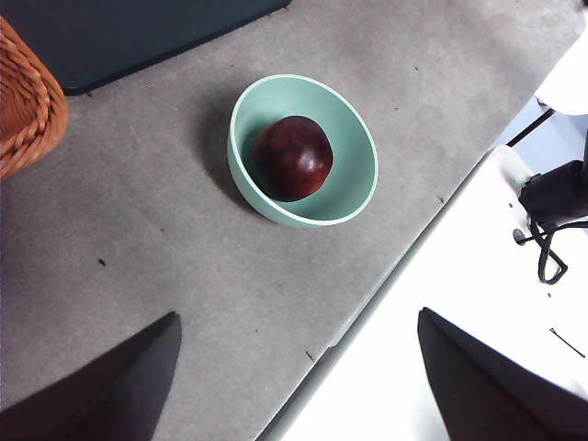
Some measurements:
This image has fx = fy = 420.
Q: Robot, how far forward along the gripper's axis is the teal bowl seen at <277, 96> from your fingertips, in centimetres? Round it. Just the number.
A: 24
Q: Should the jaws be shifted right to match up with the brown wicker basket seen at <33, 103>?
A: nope
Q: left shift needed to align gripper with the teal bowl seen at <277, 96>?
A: yep
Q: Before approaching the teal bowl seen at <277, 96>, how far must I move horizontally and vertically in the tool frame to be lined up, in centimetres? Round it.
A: left by 2; up by 5
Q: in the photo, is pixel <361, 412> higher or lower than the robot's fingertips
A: lower
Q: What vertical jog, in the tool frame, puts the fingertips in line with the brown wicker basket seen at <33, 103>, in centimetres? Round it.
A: up by 5
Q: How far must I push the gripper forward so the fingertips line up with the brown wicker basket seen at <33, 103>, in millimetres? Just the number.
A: 125
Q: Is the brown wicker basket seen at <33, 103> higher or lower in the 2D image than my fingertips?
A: higher
